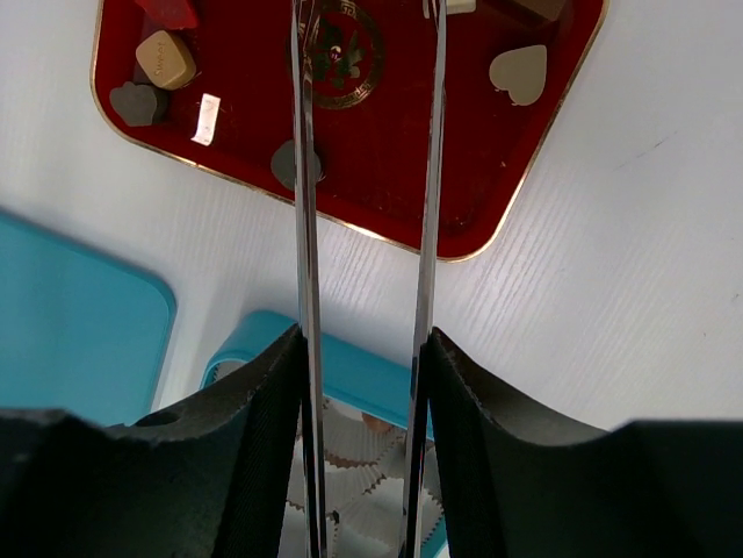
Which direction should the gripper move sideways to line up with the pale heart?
right

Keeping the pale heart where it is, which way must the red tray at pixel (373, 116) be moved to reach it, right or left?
right

